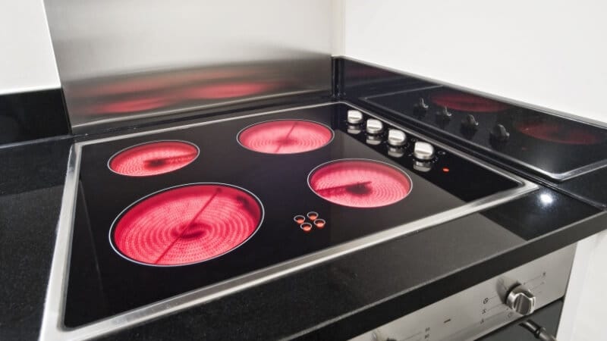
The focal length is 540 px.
length (the black cooktop glass panel seen at (265, 183)) = 55.2 cm
the electric cooktop seen at (251, 205) longest dimension = 57.4 cm
Euclidean the black cooktop glass panel seen at (265, 183)–the electric cooktop seen at (251, 205) = 5.3 cm
the round heating element seen at (186, 224) span = 18.1 cm
